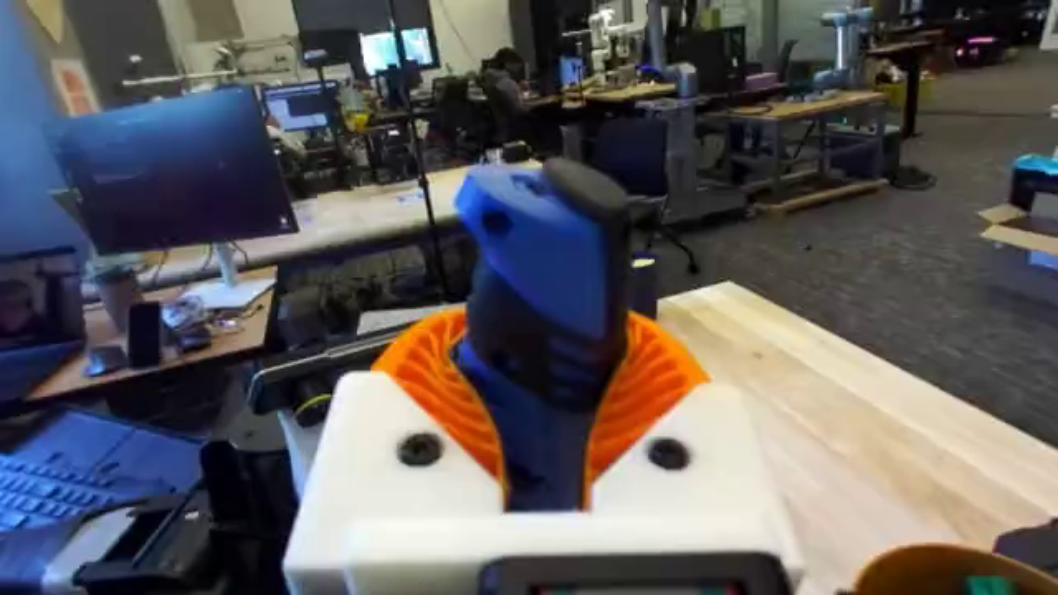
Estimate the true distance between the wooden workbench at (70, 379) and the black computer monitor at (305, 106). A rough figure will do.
About 3.21m apart.
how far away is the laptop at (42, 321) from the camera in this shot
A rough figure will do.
Roughly 1.39m from the viewpoint.
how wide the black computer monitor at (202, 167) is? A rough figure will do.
Somewhere near 0.36m.
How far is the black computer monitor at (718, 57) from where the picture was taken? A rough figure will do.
It's about 4.48m away.
